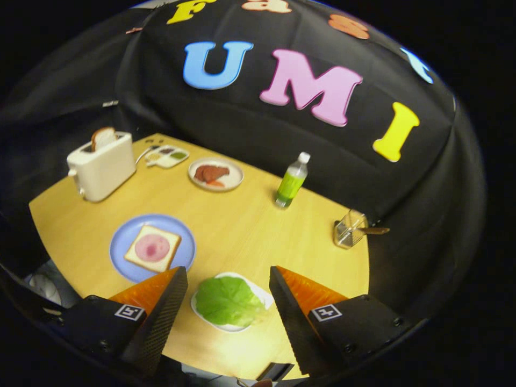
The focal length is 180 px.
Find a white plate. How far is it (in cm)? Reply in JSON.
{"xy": [235, 170], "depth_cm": 67.1}
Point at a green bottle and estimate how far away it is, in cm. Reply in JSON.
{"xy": [292, 181], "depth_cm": 48.0}
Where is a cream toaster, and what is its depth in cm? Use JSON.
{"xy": [101, 168], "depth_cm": 39.0}
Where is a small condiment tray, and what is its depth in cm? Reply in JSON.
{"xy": [168, 156], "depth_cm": 69.8}
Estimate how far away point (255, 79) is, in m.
0.546
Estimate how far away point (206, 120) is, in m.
0.767
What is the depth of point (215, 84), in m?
0.617
